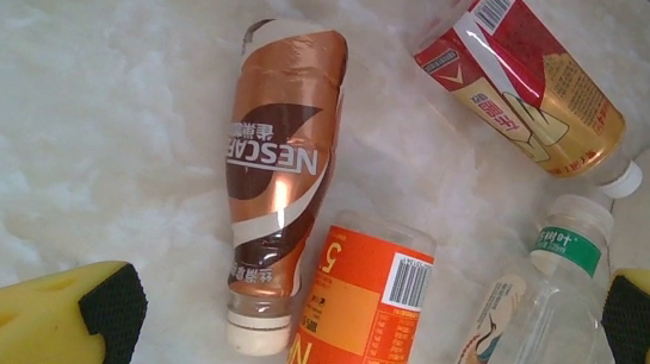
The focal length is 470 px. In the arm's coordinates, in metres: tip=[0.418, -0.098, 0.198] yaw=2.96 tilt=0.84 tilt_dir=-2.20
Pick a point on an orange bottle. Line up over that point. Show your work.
Orange bottle: at (359, 293)
Where the gripper would land: (235, 266)
Error right in the image ≈ 0.053 m
Error up in the image ≈ -0.012 m
Image right, in the arm's axes = (cos(yaw), sin(yaw)) = (cos(2.96), sin(2.96)) = (-0.984, 0.181)
Image up, in the arm's axes = (-sin(yaw), cos(yaw)) = (-0.181, -0.984)
Move = error right × image right + error up × image up = 0.053 × (-0.984, 0.181) + (-0.012) × (-0.181, -0.984) = (-0.050, 0.021) m
New position = tip + move = (0.418, -0.098) + (-0.050, 0.021) = (0.368, -0.077) m
Distance to move = √((-0.050)² + 0.021²) = 0.054 m
Lined up already (within 0.02 m)? 0.054 ≥ 0.02, so no
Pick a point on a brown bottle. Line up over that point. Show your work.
Brown bottle: at (281, 161)
Where the gripper would land: (235, 266)
Error right in the image ≈ 0.014 m
Error up in the image ≈ 0.047 m
Image right, in the arm's axes = (cos(yaw), sin(yaw)) = (cos(2.96), sin(2.96)) = (-0.984, 0.181)
Image up, in the arm's axes = (-sin(yaw), cos(yaw)) = (-0.181, -0.984)
Move = error right × image right + error up × image up = 0.014 × (-0.984, 0.181) + 0.047 × (-0.181, -0.984) = (-0.022, -0.044) m
New position = tip + move = (0.418, -0.098) + (-0.022, -0.044) = (0.396, -0.142) m
Distance to move = √((-0.022)² + (-0.044)²) = 0.049 m
Lined up already (within 0.02 m)? 0.049 ≥ 0.02, so no
